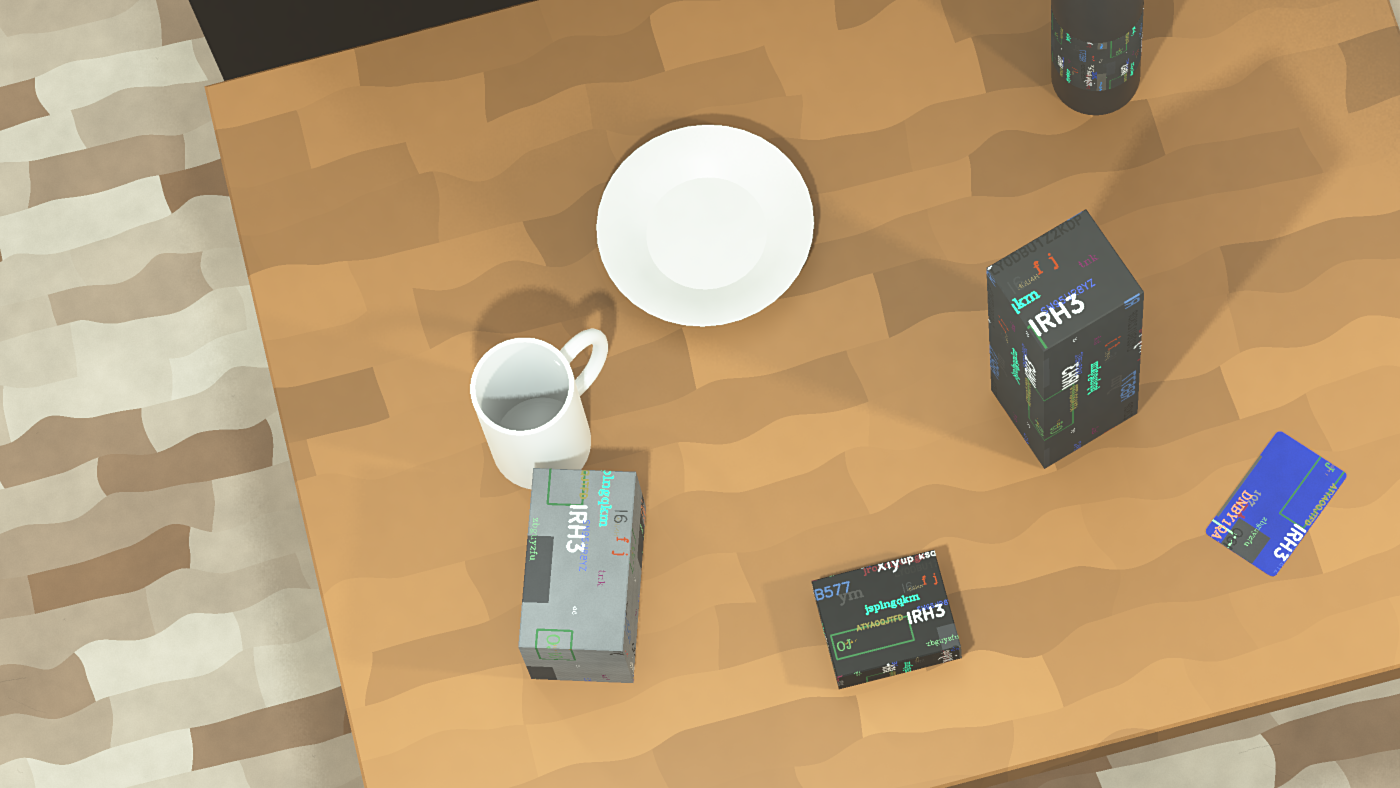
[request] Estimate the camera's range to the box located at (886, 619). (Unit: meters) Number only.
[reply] 2.70
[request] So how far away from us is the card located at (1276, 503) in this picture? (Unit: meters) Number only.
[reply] 2.73
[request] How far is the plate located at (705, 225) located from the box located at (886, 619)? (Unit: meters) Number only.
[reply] 0.31
